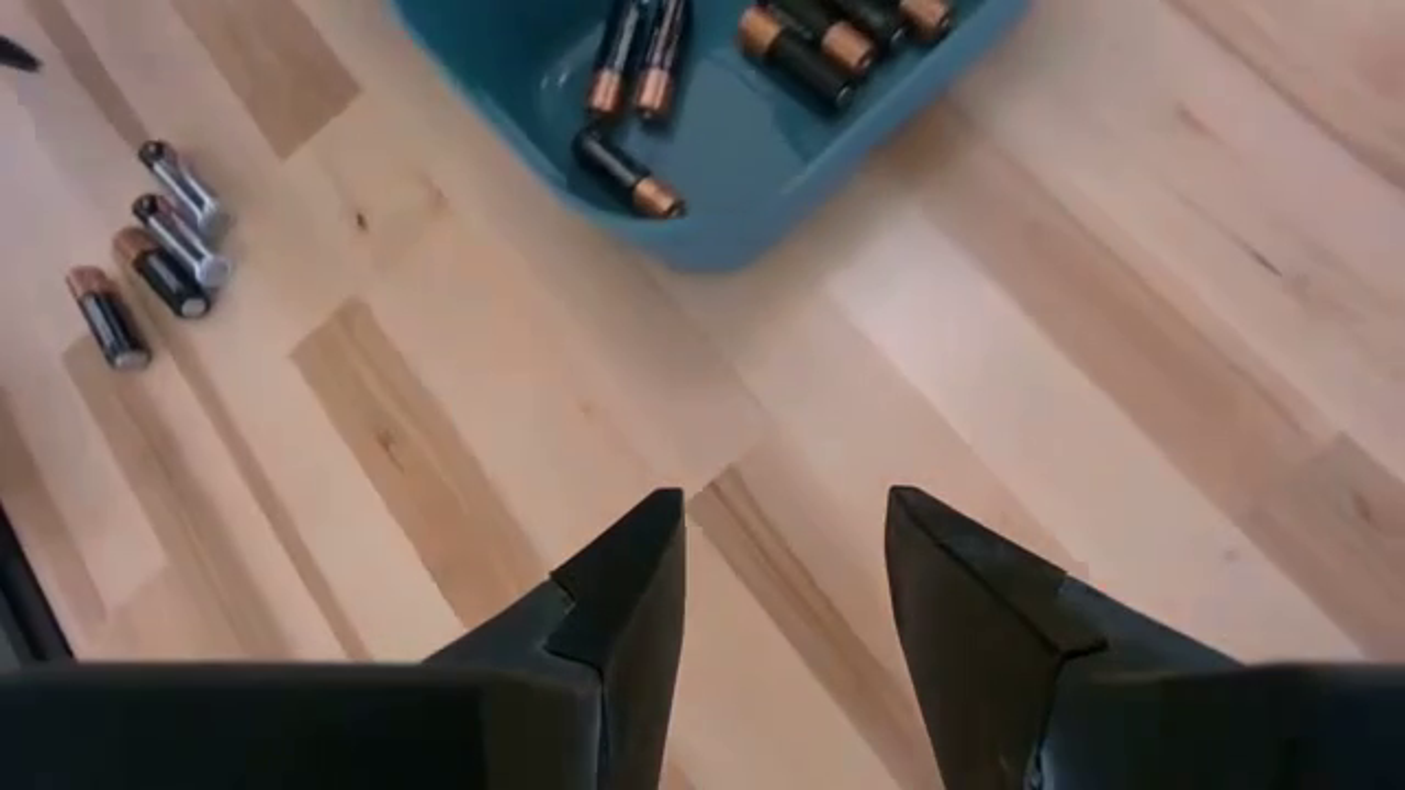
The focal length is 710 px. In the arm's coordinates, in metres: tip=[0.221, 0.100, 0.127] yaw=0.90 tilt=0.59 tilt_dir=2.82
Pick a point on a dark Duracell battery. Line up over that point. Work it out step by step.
Dark Duracell battery: pixel (91, 284)
Where the gripper would land: (834, 532)
Error right in the picture: about -0.306 m
Error up in the picture: about 0.103 m
Picture right, in the arm's axes = (cos(yaw), sin(yaw)) = (cos(0.90), sin(0.90)) = (0.622, 0.783)
Picture up, in the arm's axes = (-sin(yaw), cos(yaw)) = (-0.783, 0.622)
Move = error right * picture right + error up * picture up = -0.306 * (0.622, 0.783) + 0.103 * (-0.783, 0.622) = (-0.271, -0.176) m
New position = tip + move = (0.221, 0.100) + (-0.271, -0.176) = (-0.050, -0.076) m
Length of the move = sqrt((-0.271)^2 + (-0.176)^2) = 0.323 m
Lined up to begin with (within 0.02 m)? 0.323 >= 0.02, so no
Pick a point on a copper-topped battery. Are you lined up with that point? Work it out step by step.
Copper-topped battery: pixel (607, 163)
Where the gripper would land: (834, 532)
Error right in the picture: about -0.076 m
Error up in the picture: about 0.133 m
Picture right, in the arm's axes = (cos(yaw), sin(yaw)) = (cos(0.90), sin(0.90)) = (0.622, 0.783)
Picture up, in the arm's axes = (-sin(yaw), cos(yaw)) = (-0.783, 0.622)
Move = error right * picture right + error up * picture up = -0.076 * (0.622, 0.783) + 0.133 * (-0.783, 0.622) = (-0.151, 0.023) m
New position = tip + move = (0.221, 0.100) + (-0.151, 0.023) = (0.070, 0.123) m
Length of the move = sqrt((-0.151)^2 + 0.023^2) = 0.153 m
Lined up (within 0.02 m)? 0.153 >= 0.02, so no
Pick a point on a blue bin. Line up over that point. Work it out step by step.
Blue bin: pixel (754, 156)
Where the gripper would land: (834, 532)
Error right in the picture: about -0.024 m
Error up in the picture: about 0.136 m
Picture right, in the arm's axes = (cos(yaw), sin(yaw)) = (cos(0.90), sin(0.90)) = (0.622, 0.783)
Picture up, in the arm's axes = (-sin(yaw), cos(yaw)) = (-0.783, 0.622)
Move = error right * picture right + error up * picture up = -0.024 * (0.622, 0.783) + 0.136 * (-0.783, 0.622) = (-0.121, 0.066) m
New position = tip + move = (0.221, 0.100) + (-0.121, 0.066) = (0.100, 0.166) m
Length of the move = sqrt((-0.121)^2 + 0.066^2) = 0.138 m
Lined up to begin with (within 0.02 m)? 0.138 >= 0.02, so no
